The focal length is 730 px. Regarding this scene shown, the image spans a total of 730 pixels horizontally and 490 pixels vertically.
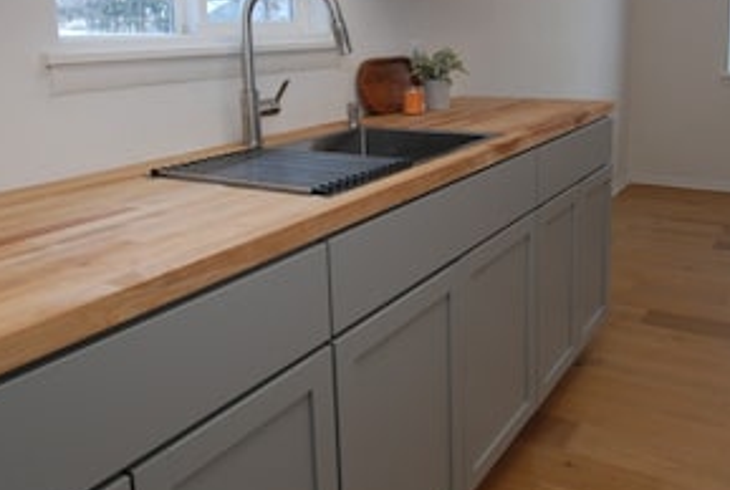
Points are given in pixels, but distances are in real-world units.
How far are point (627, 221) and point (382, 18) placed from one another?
2.64 metres

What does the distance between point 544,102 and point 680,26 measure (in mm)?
2943

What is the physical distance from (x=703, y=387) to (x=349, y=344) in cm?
169

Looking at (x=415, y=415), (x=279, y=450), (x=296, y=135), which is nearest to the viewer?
(x=279, y=450)

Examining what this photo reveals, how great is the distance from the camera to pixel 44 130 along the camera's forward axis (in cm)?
146

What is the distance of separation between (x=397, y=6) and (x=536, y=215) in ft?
3.03

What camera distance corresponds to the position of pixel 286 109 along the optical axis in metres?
2.04

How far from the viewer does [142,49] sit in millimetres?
1611

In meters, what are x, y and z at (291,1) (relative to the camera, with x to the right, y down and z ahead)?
(-0.21, -0.73, 2.11)

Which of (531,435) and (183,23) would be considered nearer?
(183,23)

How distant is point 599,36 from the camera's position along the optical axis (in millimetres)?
4358

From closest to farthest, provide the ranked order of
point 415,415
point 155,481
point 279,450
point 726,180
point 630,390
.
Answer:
point 155,481 → point 279,450 → point 415,415 → point 630,390 → point 726,180

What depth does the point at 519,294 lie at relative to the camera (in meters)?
2.00

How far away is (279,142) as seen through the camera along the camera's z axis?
1912mm

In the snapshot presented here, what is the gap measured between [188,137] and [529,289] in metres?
1.00

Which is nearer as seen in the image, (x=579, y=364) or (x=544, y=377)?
(x=544, y=377)

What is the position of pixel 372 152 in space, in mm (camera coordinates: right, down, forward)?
(28, -272, 2084)

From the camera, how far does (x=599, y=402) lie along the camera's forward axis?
7.97 ft

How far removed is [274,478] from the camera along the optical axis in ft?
3.90

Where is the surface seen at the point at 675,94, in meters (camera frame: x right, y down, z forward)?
(2.27, -1.10, 5.03)

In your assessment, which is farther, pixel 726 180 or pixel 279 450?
pixel 726 180

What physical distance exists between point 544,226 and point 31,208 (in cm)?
135

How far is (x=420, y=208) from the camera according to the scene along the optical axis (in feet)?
4.82
